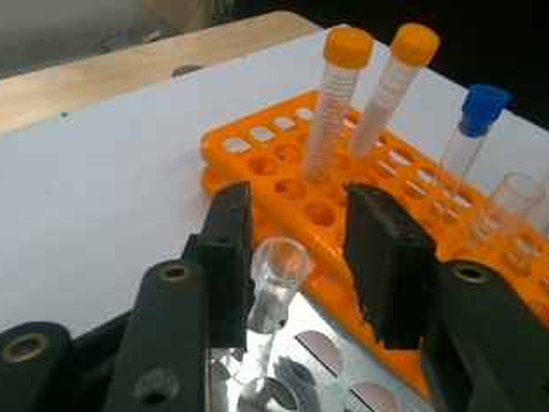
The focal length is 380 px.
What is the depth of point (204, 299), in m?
0.06
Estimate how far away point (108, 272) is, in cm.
21.4
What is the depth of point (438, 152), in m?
0.35
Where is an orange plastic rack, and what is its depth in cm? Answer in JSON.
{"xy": [254, 148], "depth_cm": 23.2}
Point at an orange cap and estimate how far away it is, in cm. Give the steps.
Pixel: (416, 44)
Opposite edges: (395, 36), (433, 53)
Size in the image = √((433 - 395)² + (53 - 36)²) = 42 px
Real size ≈ 2.0 cm
Distance from the camera = focal length × real size / size in the image = 380 × 2.0 / 42 = 18.1 cm
